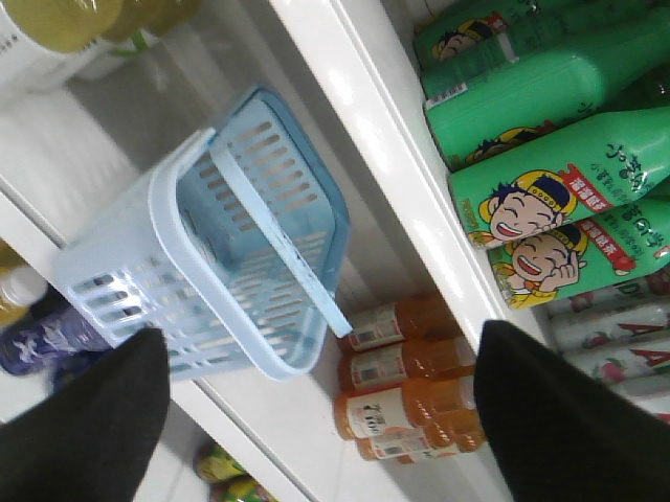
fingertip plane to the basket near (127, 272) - 24 cm
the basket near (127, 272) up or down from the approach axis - down
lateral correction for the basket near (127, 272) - left
